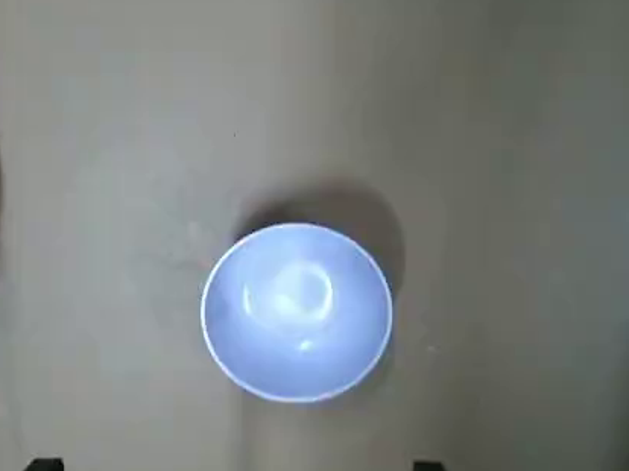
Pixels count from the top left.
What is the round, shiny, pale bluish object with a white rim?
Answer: It is a bowl.
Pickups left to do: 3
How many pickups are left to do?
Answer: 3 pickups
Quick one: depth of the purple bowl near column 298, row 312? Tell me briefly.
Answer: Around 18.3 inches.
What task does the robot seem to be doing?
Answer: Possibly reaching to pick something up
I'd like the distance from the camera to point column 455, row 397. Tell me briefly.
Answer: 19.5 inches from the camera.
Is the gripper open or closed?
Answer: Open
